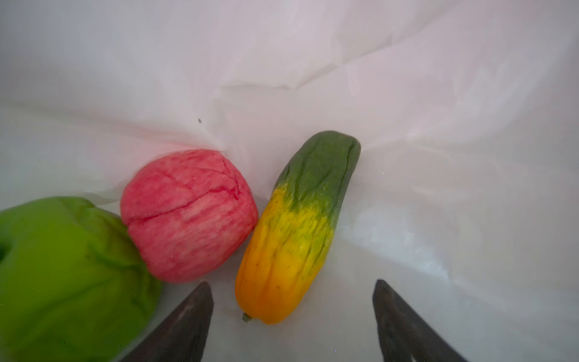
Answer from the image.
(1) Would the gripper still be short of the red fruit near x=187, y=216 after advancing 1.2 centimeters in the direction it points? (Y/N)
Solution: Y.
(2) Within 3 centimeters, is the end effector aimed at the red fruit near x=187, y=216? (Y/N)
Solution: N.
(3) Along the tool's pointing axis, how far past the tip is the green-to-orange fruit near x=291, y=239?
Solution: 2.3 centimeters along the approach axis.
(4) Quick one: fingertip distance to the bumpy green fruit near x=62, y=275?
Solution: The bumpy green fruit near x=62, y=275 is 9.4 centimeters away.
